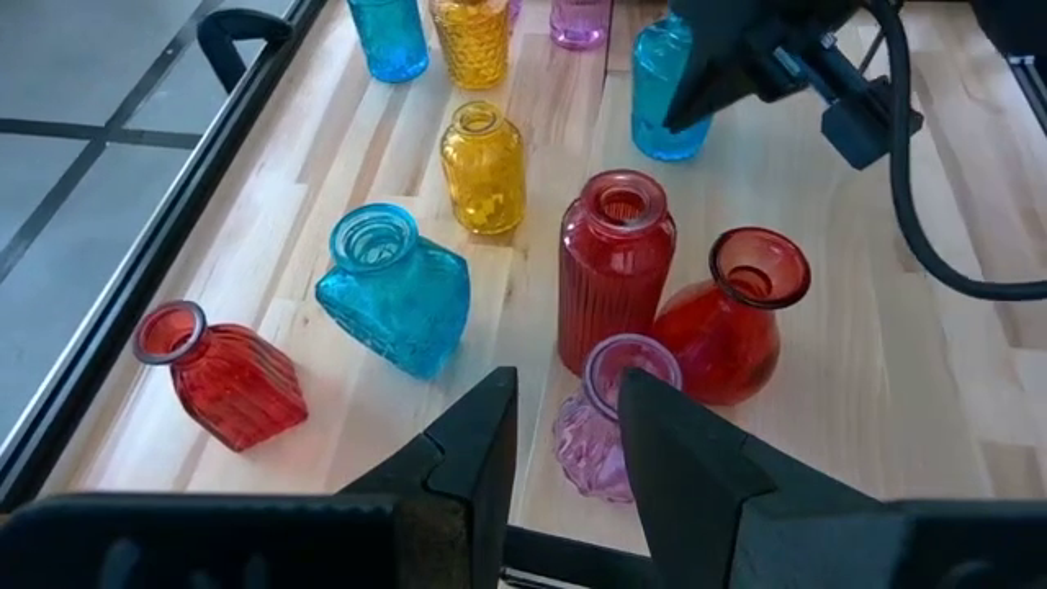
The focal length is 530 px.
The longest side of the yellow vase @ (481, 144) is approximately 100 millimetres.
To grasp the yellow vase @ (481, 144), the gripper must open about 58 millimetres.
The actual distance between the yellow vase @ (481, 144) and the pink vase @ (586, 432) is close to 215 millimetres.
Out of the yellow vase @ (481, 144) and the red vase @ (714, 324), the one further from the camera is the yellow vase.
